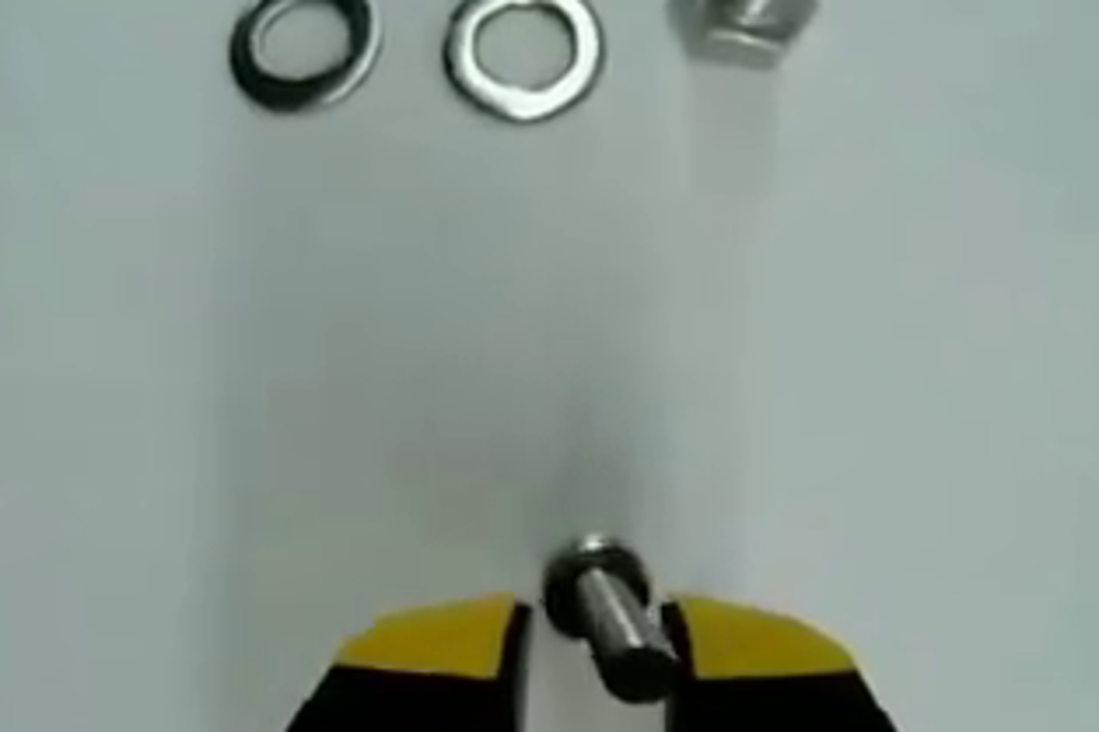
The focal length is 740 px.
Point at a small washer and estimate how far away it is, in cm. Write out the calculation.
Location: (498, 96)
Endpoints: (446, 49), (603, 49)
Size in the image = 603 - 446 = 157 px
Physical size ≈ 3.4 cm
Distance from the camera = focal length · physical size / size in the image = 740 · 3.4 / 157 = 16.0 cm
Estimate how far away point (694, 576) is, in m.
0.137
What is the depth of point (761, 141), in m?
0.157
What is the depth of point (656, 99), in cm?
15.7
